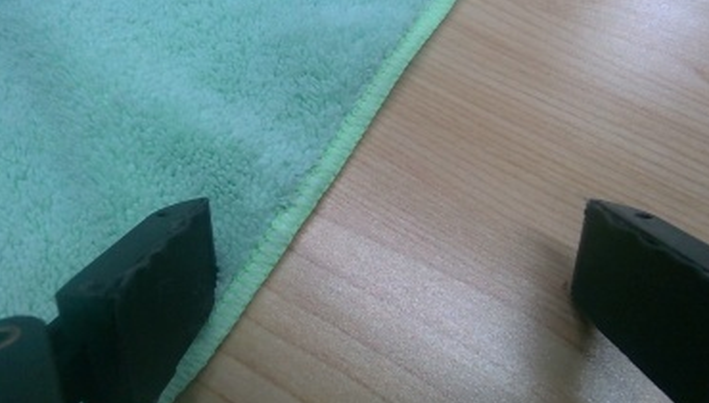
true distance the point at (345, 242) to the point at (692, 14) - 14.1 cm
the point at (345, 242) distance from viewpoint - 10.4 cm
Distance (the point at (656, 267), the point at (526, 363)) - 3.7 cm
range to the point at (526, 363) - 9.2 cm
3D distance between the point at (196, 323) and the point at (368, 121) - 6.8 cm
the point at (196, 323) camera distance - 8.0 cm
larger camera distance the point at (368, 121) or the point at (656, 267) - The point at (368, 121)
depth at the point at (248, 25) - 12.4 cm
